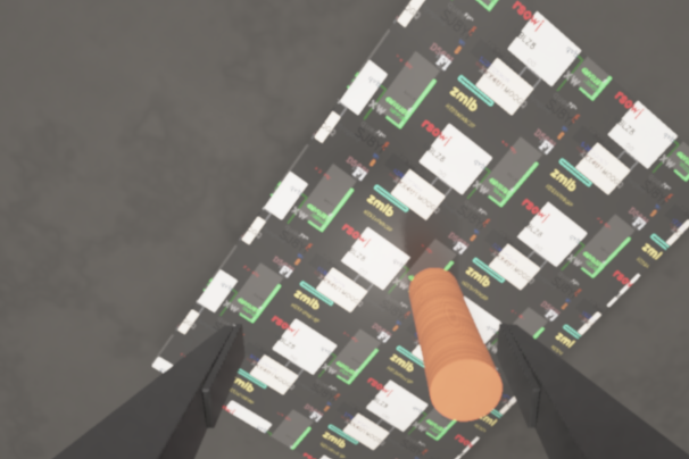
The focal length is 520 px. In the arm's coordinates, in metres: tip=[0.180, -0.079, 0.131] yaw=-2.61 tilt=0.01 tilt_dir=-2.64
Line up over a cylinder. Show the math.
Cylinder: pixel (453, 348)
Spot straight below the gripper: (366, 231)
Gap right in the picture ≈ 0.028 m
Gap up in the picture ≈ -0.019 m
Picture right, in the arm's axes = (cos(yaw), sin(yaw)) = (cos(-2.61), sin(-2.61)) = (-0.862, -0.507)
Picture up, in the arm's axes = (-sin(yaw), cos(yaw)) = (0.507, -0.862)
Move = gap right · picture right + gap up · picture up = 0.028 · (-0.862, -0.507) + (-0.019) · (0.507, -0.862) = (-0.034, 0.002) m
Goal = tip + move = (0.180, -0.079) + (-0.034, 0.002) = (0.146, -0.077) m
Distance to move = √((-0.034)² + 0.002²) = 0.034 m
Lined up before the move (within 0.02 m)? 0.034 ≥ 0.02, so no
